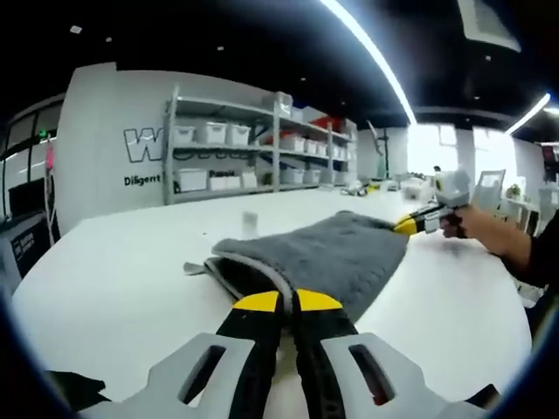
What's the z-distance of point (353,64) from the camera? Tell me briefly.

Along the camera's viewing axis, point (353,64) is 2.27 meters out.

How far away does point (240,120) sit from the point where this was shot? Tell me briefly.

Point (240,120) sits 2.74 meters from the camera.

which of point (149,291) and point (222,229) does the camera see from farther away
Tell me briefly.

In this photo, of point (149,291) and point (222,229), the more distant one is point (222,229).

